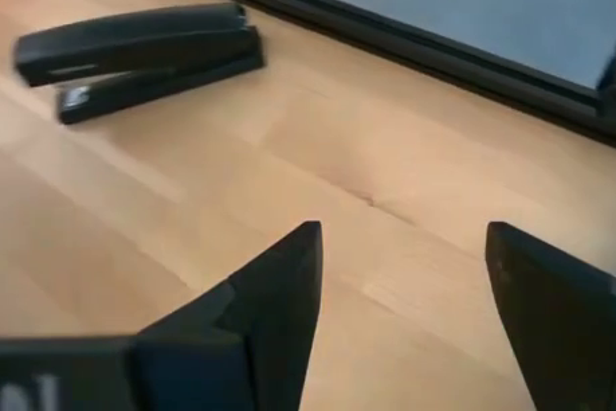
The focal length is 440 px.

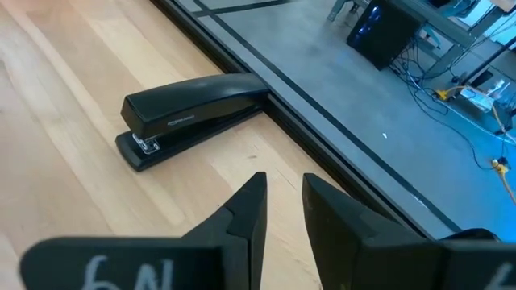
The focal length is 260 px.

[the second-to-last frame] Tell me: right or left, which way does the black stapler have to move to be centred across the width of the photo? Right
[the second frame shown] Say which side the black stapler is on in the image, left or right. Left
